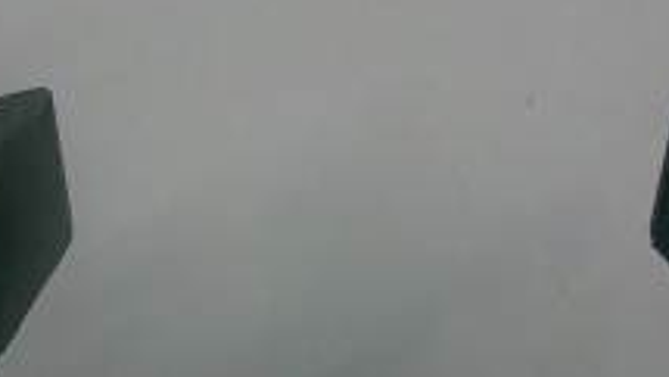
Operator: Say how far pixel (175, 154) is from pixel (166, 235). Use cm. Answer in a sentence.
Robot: From pixel (175, 154) to pixel (166, 235) it is 2.5 cm.
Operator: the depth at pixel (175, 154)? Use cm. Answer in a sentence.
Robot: Pixel (175, 154) has a depth from the camera of 17.0 cm.
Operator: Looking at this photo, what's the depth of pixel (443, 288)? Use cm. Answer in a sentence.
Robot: From the lens, pixel (443, 288) is about 14.7 cm away.
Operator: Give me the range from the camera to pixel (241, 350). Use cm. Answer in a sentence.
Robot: The scene depth at pixel (241, 350) is 13.7 cm.
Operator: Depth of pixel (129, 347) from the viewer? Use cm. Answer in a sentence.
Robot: In camera coordinates, pixel (129, 347) has a depth of 13.7 cm.
